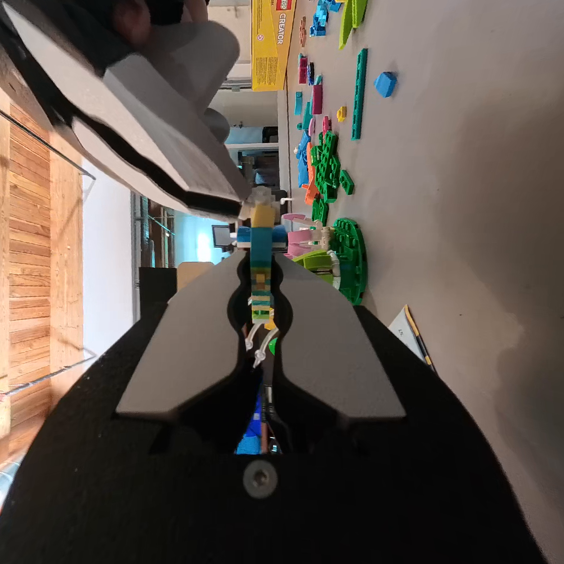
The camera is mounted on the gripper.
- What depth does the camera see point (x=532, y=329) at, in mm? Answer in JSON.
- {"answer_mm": 80}
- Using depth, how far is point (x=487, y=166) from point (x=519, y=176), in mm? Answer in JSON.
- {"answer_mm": 12}
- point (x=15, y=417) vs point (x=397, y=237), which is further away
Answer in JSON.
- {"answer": "point (x=15, y=417)"}
